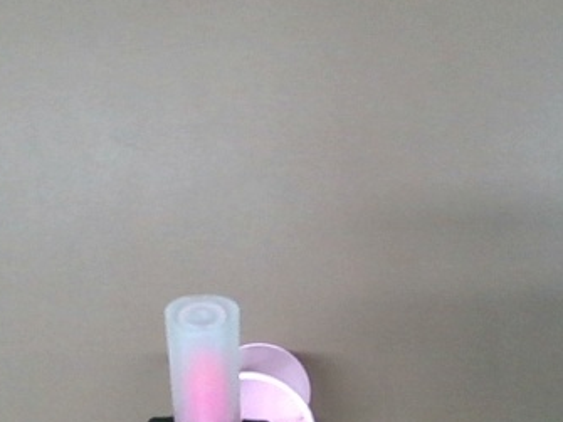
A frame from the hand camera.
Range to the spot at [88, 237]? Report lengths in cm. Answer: 54.1 centimetres
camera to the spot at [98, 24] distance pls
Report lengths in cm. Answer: 53.6 centimetres
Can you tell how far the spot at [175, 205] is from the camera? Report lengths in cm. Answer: 53.7 centimetres
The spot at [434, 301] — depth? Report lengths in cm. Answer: 53.0 centimetres
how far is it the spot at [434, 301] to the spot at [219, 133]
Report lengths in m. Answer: 0.221 metres
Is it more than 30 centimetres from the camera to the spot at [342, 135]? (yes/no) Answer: Yes
